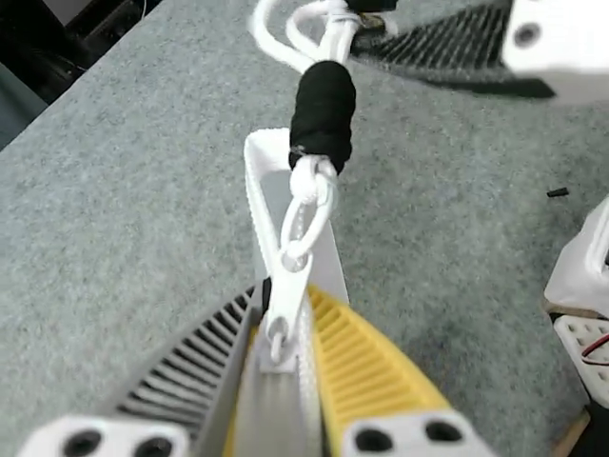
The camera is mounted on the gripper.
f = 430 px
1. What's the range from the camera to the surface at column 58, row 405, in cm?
Somewhere near 35.3 centimetres.
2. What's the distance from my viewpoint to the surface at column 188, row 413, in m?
It's roughly 0.082 metres from the lens.
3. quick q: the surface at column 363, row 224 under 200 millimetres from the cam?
No.
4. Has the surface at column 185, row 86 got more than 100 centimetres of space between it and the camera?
No.
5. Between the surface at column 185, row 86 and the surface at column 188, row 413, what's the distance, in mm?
Just about 463 millimetres.
